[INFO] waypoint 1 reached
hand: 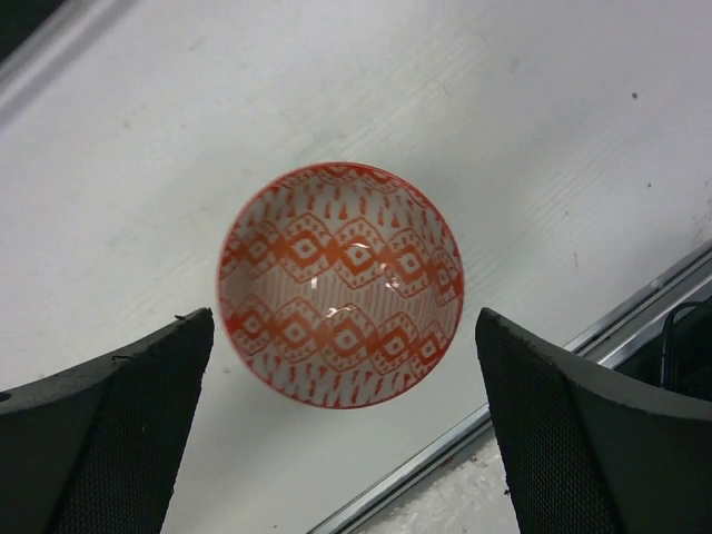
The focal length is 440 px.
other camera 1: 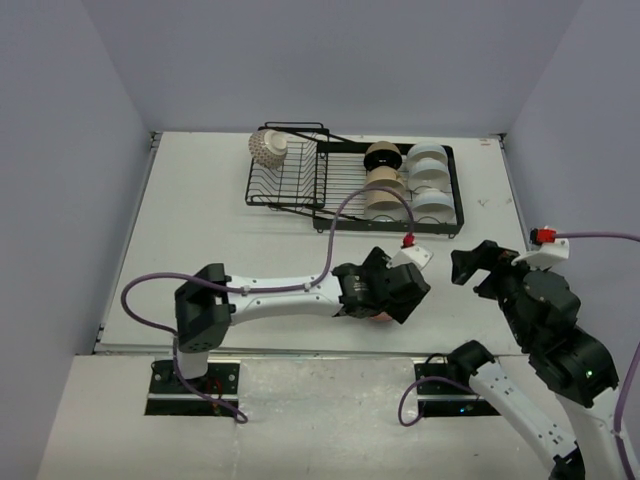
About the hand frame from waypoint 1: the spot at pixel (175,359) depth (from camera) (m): 0.116
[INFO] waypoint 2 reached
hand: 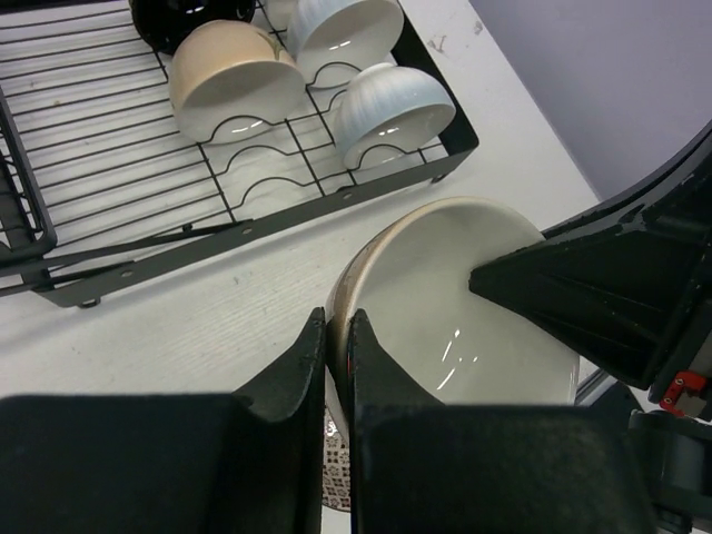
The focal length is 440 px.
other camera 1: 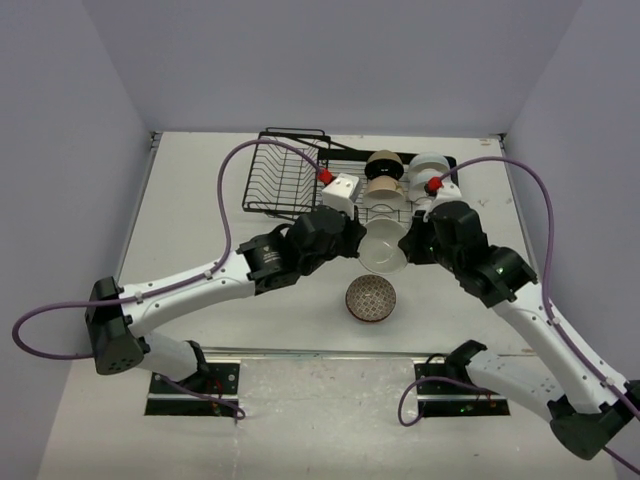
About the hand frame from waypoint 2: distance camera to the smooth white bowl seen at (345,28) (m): 0.399
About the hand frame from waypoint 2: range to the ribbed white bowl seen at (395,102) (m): 0.364
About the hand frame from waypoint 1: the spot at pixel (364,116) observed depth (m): 0.252
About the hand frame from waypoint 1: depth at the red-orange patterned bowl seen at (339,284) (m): 0.245
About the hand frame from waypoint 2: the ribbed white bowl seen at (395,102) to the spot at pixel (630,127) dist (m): 0.354
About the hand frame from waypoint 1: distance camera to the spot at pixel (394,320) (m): 0.243
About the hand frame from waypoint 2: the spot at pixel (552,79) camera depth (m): 0.587
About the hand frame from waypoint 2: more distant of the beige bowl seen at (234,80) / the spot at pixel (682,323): beige bowl seen at (234,80)
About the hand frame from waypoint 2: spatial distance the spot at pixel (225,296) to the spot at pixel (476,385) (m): 0.271
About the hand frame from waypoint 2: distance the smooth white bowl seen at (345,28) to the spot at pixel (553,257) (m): 0.333
